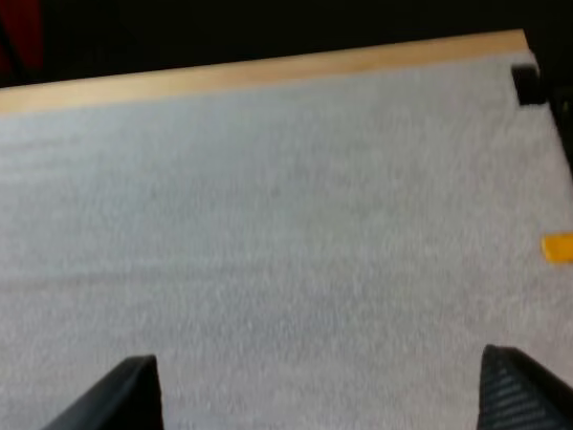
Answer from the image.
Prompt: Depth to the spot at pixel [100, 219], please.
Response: 64.4 cm.

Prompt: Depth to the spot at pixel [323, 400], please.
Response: 46.3 cm.

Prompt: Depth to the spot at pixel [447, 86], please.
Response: 68.6 cm.

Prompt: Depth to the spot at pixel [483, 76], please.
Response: 68.8 cm.

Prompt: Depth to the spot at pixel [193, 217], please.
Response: 62.0 cm.

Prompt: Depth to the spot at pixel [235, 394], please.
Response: 48.0 cm.

